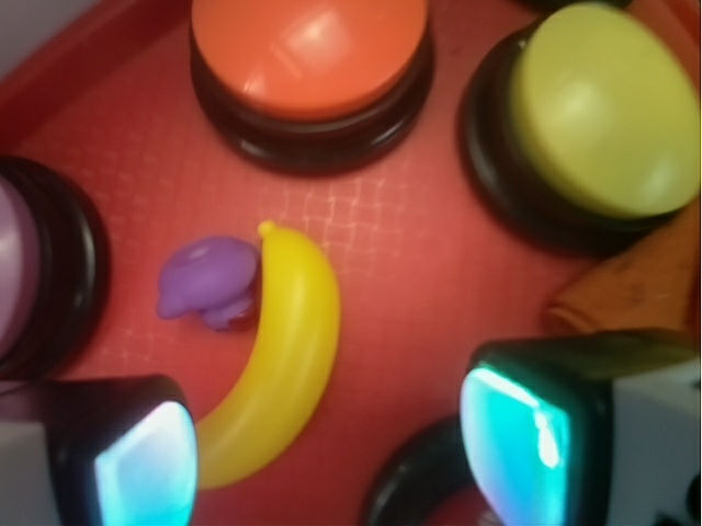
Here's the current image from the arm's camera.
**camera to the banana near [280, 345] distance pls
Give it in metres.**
Around 0.104 m

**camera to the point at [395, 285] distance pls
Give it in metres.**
Around 0.125 m

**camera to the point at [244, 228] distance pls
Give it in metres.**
Around 0.126 m

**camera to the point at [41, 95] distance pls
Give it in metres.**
Around 0.127 m

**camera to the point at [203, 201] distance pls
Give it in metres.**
Around 0.127 m

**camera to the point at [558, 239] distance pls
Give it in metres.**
Around 0.117 m

